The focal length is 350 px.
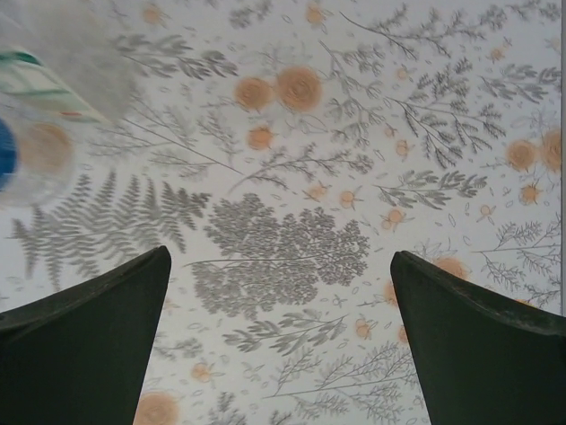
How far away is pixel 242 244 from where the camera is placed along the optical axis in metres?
0.302

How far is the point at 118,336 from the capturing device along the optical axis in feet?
0.339

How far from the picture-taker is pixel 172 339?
11.65 inches

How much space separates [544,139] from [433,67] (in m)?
0.130

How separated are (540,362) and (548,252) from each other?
346 millimetres

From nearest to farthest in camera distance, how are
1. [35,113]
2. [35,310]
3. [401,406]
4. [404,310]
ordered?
[35,310], [404,310], [35,113], [401,406]

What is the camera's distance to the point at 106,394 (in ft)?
0.319

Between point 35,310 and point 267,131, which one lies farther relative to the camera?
point 267,131

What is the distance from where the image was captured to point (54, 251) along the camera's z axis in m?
0.285

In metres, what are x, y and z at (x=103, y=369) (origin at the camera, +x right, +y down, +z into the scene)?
(-0.049, 0.043, 0.095)

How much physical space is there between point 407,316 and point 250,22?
275 millimetres

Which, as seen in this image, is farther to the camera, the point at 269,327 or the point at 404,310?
the point at 269,327

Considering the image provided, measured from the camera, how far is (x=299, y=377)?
1.014 ft

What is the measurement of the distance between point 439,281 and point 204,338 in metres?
0.241

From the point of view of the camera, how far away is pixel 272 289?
1.003 ft

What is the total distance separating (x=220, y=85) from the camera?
0.299 m

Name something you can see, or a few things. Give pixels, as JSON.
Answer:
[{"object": "green-white bottle", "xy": [48, 69]}, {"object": "blue bottle", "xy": [2, 151]}]

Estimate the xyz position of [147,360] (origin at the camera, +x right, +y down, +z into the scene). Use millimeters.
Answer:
(-49, 53, 127)
